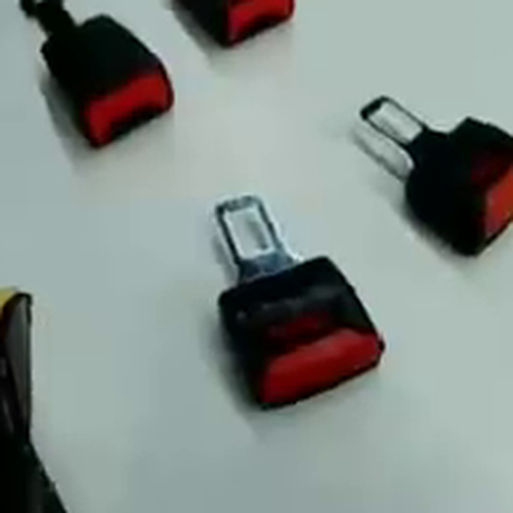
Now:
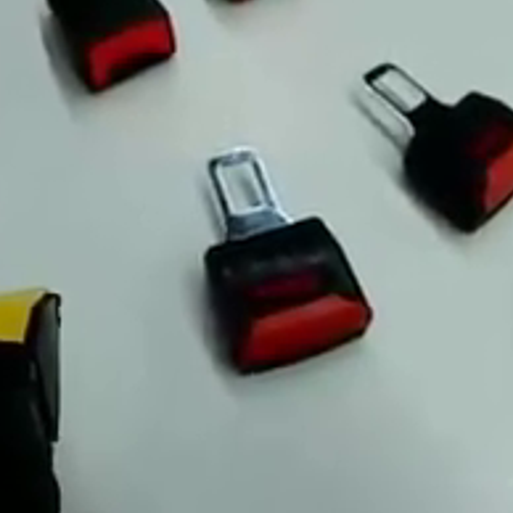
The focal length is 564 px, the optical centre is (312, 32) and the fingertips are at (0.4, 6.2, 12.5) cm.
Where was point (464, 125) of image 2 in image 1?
[461, 152]
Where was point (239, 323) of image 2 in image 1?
[257, 363]
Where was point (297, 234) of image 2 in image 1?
[306, 273]
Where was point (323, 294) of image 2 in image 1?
[336, 330]
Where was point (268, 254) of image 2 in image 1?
[279, 294]
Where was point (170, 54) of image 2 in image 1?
[168, 105]
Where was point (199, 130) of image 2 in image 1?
[203, 178]
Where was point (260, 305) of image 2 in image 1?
[276, 344]
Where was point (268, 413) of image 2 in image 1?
[290, 445]
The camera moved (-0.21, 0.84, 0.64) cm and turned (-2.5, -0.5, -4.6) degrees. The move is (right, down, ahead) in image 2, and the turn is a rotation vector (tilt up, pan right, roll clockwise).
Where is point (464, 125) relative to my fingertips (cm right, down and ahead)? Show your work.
Match in image 1: (461, 152)
Lens distortion: too large to triangulate
Estimated depth ≈ 22.9 cm
Right of the camera ≈ 6.4 cm
Down from the camera ≈ 3.9 cm
From the fingertips = (right, down, depth) - fingertips = (6.4, 3.9, 22.9) - (0.4, 6.2, 12.5) = (6.0, -2.3, 10.4) cm
Would closing now pinch that exact spot? no
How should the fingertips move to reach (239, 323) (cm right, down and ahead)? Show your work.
Match in image 1: (257, 363)
Lens distortion: too large to triangulate
Estimated depth ≈ 16.8 cm
Right of the camera ≈ -2.4 cm
Down from the camera ≈ 9.7 cm
From the fingertips = (right, down, depth) - fingertips = (-2.4, 9.7, 16.8) - (0.4, 6.2, 12.5) = (-2.8, 3.5, 4.3) cm
Would closing now pinch that exact spot? no
